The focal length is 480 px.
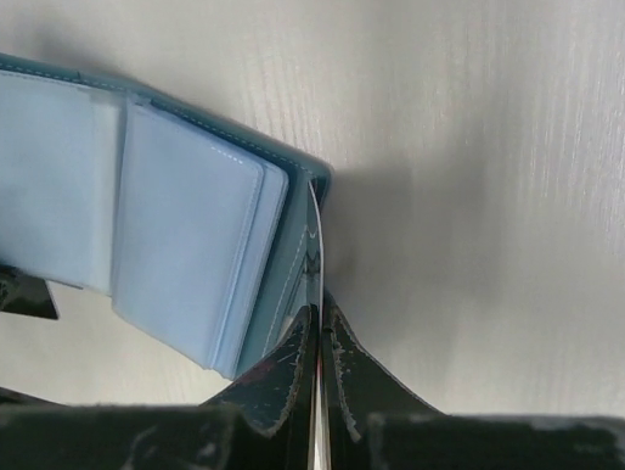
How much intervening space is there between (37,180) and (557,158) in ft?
0.618

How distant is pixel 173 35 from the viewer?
0.542ft

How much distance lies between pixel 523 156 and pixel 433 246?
38 millimetres

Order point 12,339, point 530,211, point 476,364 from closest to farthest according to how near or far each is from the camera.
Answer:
point 530,211, point 476,364, point 12,339

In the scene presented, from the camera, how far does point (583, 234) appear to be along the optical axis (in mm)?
129

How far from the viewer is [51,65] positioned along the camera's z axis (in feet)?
0.584

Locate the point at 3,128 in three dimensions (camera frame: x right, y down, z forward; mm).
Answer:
(-117, -40, 186)

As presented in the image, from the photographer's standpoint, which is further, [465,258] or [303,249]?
[303,249]

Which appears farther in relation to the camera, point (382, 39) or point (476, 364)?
point (476, 364)

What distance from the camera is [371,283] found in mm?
165

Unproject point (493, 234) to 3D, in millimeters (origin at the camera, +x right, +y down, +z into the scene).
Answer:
(54, 0, 140)

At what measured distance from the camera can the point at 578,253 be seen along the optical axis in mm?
131

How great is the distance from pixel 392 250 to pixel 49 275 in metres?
0.158

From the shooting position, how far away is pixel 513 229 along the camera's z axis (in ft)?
0.450

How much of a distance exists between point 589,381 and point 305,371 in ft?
0.340

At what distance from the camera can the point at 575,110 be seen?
0.393 feet

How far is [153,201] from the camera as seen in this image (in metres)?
0.178

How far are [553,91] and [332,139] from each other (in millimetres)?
65

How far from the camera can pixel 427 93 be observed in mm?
135

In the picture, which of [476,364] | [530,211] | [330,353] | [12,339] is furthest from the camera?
[12,339]

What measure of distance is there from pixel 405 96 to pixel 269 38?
47 millimetres

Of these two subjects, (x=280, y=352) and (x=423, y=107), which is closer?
(x=280, y=352)

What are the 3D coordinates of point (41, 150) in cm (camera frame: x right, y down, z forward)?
(-10.4, -3.2, 18.7)
